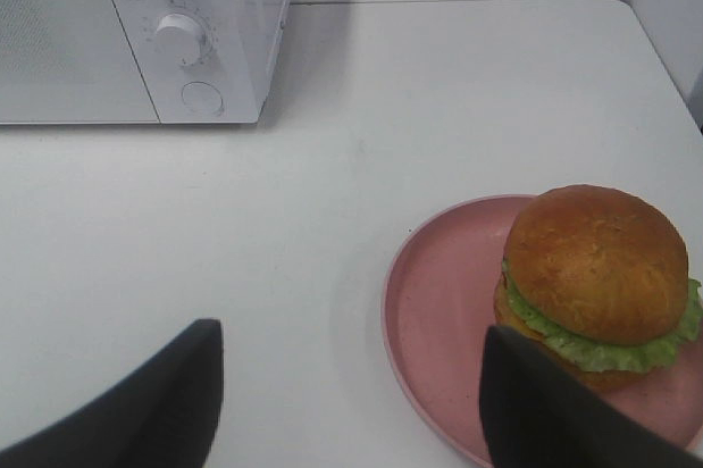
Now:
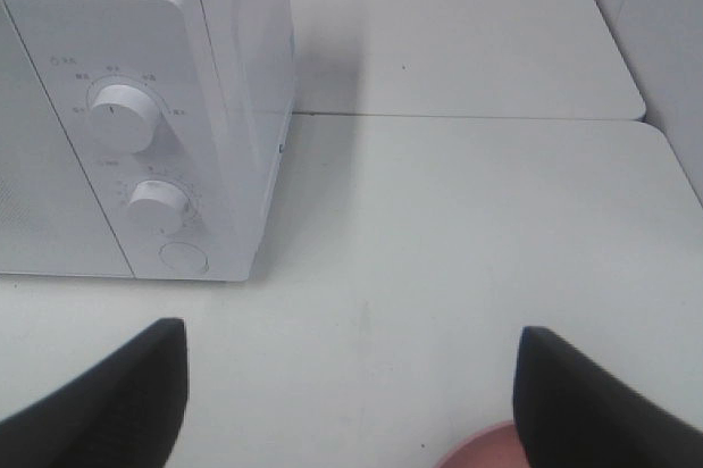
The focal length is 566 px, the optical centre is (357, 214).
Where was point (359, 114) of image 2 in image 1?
[353, 2]
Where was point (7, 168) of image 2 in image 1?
[51, 8]
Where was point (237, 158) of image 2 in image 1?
[245, 0]
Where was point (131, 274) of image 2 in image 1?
[157, 119]
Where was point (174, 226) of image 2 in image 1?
[193, 56]
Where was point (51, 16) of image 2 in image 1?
out of view
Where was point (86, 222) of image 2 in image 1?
[118, 63]
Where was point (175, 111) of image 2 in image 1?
out of view
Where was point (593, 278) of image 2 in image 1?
[561, 115]
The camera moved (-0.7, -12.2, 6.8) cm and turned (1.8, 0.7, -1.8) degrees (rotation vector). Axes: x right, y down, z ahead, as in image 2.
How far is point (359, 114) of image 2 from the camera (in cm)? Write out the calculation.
Match in image 1: (353, 2)
Lens distortion: small
With the camera's turn undone = (353, 2) rotated by (-1.8, -0.7, 1.8) degrees = (352, 22)
Parallax in y = 22 − 114 = -92 px
Pixels from centre = 22 − 214 = -192 px
Depth = (focal length × move down − pixels from centre × move ahead) ÷ parallax = (566 × (-12.2) − (-192) × 6.8) ÷ (-92) = (-6905.2 − (-1305.6)) ÷ (-92) = -5599.6 ÷ (-92) = 60.9 cm
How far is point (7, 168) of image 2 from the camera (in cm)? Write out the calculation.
Match in image 1: (51, 8)
Lens distortion: small
With the camera's turn undone = (51, 8) rotated by (-1.8, -0.7, 1.8) degrees = (52, 17)
Parallax in y = 17 − 168 = -151 px
Pixels from centre = 17 − 214 = -197 px
Depth = (focal length × move down − pixels from centre × move ahead) ÷ parallax = (566 × (-12.2) − (-197) × 6.8) ÷ (-151) = (-6905.2 − (-1339.6)) ÷ (-151) = -5565.6 ÷ (-151) = 36.9 cm
